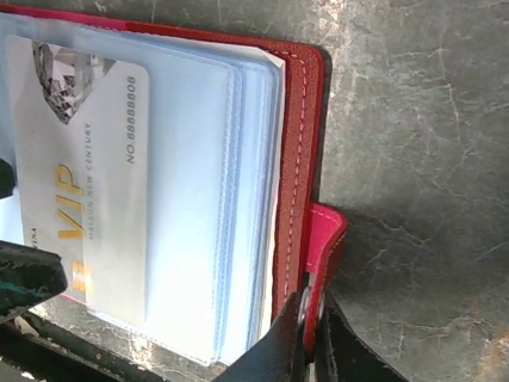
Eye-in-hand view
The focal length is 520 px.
From the viewpoint of someone looking out from the camera, is the white credit card near (79, 92) on their right or left?
(1) left
(2) right
(1) left
Reading the camera's view from left to right, is the gripper reached before the white credit card near (79, 92)?
(1) yes
(2) no
(2) no
